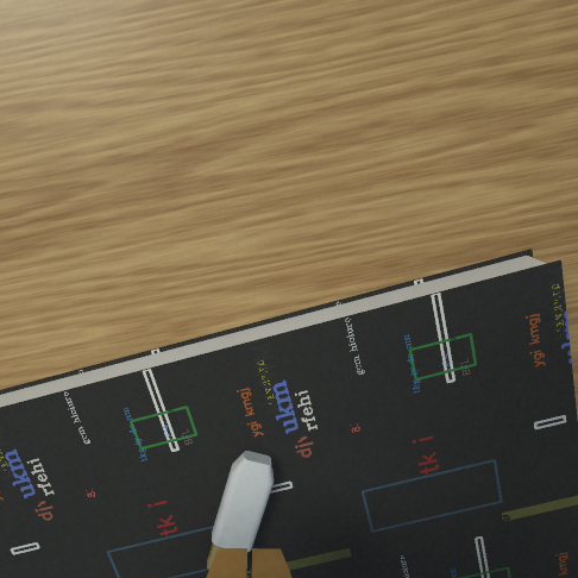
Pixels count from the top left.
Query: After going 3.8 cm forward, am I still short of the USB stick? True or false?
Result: True
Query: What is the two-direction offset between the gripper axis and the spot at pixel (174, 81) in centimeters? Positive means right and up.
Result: (-2.4, +11.7)
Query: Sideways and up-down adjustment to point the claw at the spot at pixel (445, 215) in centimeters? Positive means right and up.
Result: (+6.5, +7.6)
